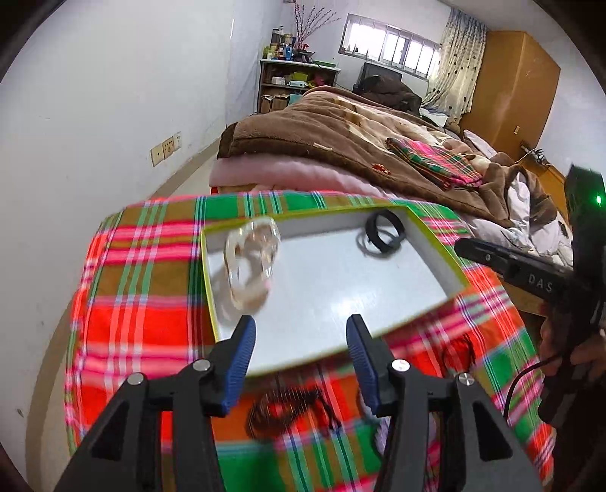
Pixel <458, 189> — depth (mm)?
606

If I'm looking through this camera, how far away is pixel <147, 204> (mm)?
275

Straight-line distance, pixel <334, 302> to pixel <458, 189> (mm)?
677

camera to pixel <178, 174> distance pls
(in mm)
1109

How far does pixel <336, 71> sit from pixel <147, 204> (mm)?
2179

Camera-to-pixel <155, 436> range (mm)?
50

